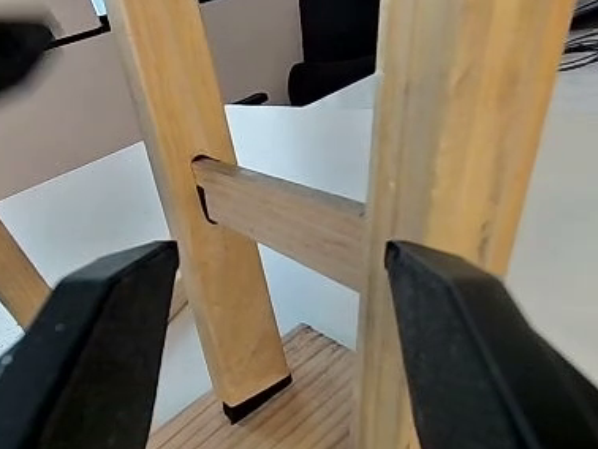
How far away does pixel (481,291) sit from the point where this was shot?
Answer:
I'd say 76 mm.
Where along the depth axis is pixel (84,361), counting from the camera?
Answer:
I'd say 64 mm.
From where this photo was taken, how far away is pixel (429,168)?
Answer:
Estimated at 92 mm.
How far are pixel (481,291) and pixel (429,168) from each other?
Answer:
The distance is about 27 mm.
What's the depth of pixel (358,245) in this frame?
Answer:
Depth: 136 mm.
